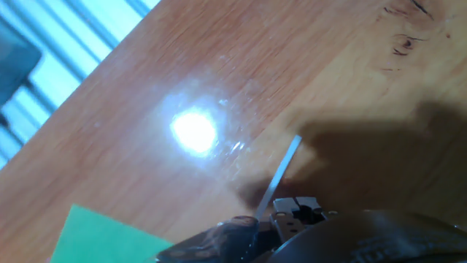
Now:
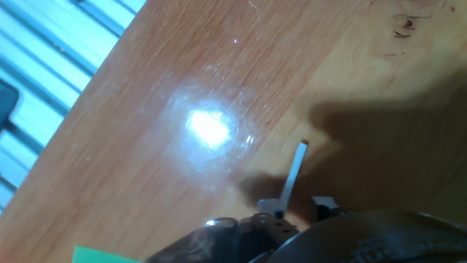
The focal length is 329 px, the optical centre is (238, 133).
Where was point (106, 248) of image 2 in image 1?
[101, 210]
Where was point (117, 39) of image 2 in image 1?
[141, 18]
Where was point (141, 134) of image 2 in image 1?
[150, 109]
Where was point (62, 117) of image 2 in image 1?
[78, 81]
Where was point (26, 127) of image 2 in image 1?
[43, 86]
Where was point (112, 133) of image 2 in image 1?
[124, 103]
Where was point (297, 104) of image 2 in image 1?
[298, 101]
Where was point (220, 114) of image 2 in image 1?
[226, 101]
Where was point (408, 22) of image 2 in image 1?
[408, 42]
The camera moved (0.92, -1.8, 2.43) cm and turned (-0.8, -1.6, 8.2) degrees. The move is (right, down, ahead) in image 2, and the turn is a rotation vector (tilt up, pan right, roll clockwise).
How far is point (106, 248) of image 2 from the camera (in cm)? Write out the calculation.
In image 1: (101, 210)
Lens distortion: small
Without the rotation = (101, 210) rotated by (0.8, 1.6, -8.2) degrees = (124, 222)
Shift in y = 222 - 248 = -26 px
Pixels from centre = 222 - 133 = 89 px
Depth = (focal length * move down - pixels from centre * move ahead) / shift = (329 * (-1.8) - 89 * 2.43) / (-26) = (-592.2 - 216.27) / (-26) = -808.47 / (-26) = 31.1 cm
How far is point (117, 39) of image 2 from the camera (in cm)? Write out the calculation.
In image 1: (141, 18)
Lens distortion: small
Without the rotation = (141, 18) rotated by (0.8, 1.6, -8.2) degrees = (135, 28)
Shift in x = 135 - 117 = 18 px
Pixels from centre = 135 - 238 = -103 px
Depth = (focal length * move right - pixels from centre * move ahead) / shift = (329 * 0.92 - (-103) * 2.43) / 18 = (302.68 - (-250.29)) / 18 = 552.97 / 18 = 30.7 cm
